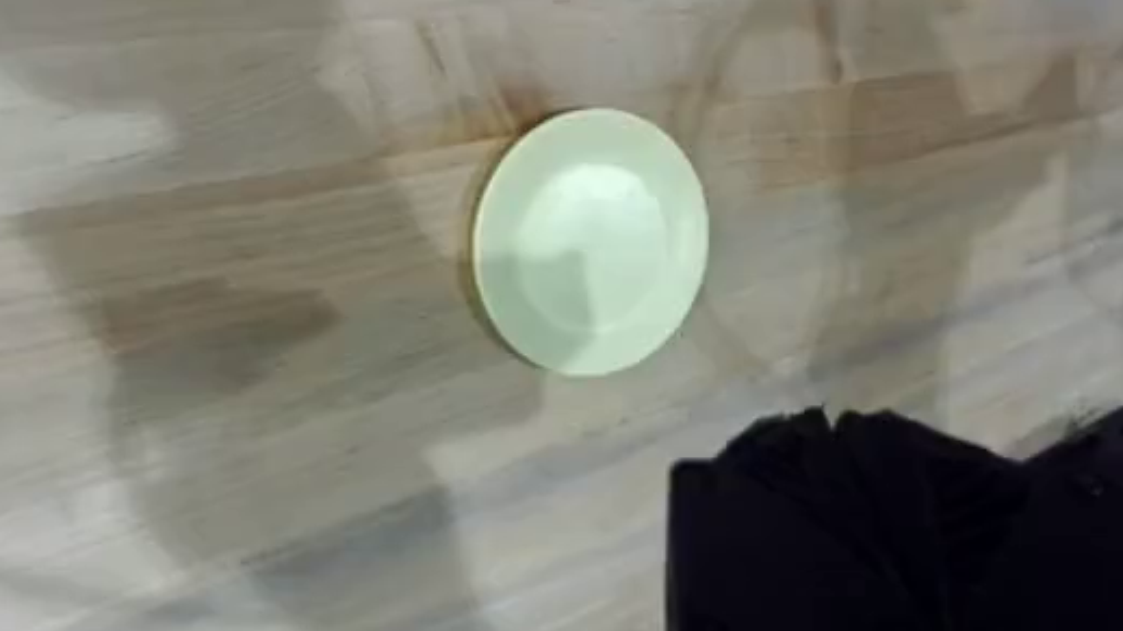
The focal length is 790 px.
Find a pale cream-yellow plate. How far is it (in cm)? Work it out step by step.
Location: (592, 241)
Edge pixels: (564, 376), (609, 108)
Apparent span = sqrt((609 - 564)^2 + (376 - 108)^2) = 272 px
True span: about 11.7 cm
Depth = focal length * true span / apparent span = 790 * 11.7 / 272 = 34.0 cm
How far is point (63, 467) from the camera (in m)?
0.263
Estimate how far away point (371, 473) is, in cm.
32.2
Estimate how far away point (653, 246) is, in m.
0.363
